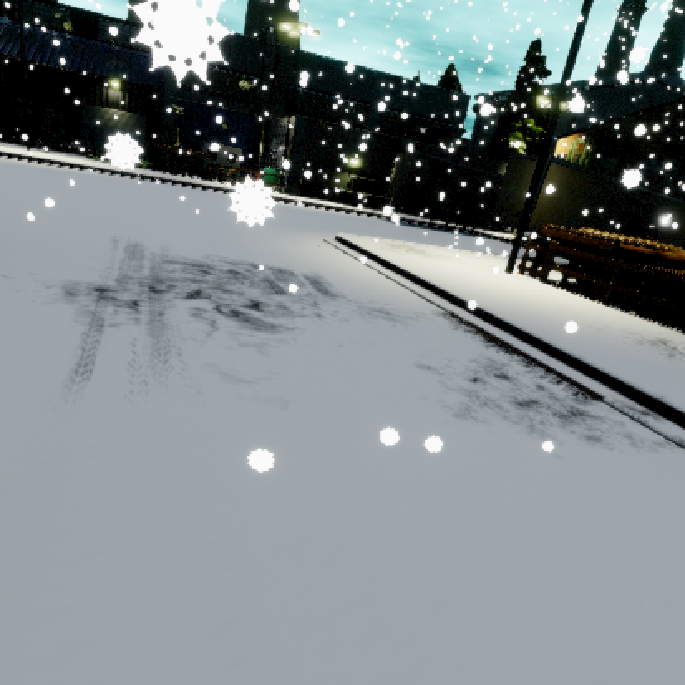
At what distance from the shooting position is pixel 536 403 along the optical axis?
6586 millimetres

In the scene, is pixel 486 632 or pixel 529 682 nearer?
pixel 529 682

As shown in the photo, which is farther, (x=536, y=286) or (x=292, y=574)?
(x=536, y=286)

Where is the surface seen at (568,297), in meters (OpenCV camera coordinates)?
(5.95, -1.10, 14.28)

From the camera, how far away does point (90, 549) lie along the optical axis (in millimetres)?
2896

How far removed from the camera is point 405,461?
4538mm

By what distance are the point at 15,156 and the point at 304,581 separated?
32.9 metres

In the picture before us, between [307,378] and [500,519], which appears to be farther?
[307,378]

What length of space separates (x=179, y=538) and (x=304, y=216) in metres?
25.2

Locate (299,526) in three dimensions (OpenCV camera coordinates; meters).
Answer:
(-0.29, 1.23, 3.41)

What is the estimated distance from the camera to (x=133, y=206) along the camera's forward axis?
18.7 metres

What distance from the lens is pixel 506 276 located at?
1637 centimetres

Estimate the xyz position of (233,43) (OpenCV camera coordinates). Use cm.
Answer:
(-810, -2169, 4187)

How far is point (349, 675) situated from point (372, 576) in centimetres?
73

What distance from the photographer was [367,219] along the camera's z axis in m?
33.0

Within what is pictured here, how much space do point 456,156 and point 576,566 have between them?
41.7 meters

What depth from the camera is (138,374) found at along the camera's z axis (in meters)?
5.35

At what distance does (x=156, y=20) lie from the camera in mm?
1188

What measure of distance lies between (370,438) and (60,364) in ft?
10.3

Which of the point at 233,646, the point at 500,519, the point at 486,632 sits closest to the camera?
the point at 233,646

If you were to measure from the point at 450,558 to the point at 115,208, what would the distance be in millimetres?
17084

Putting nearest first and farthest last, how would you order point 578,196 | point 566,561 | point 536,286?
point 566,561 < point 536,286 < point 578,196

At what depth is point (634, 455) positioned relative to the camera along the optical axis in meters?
5.57
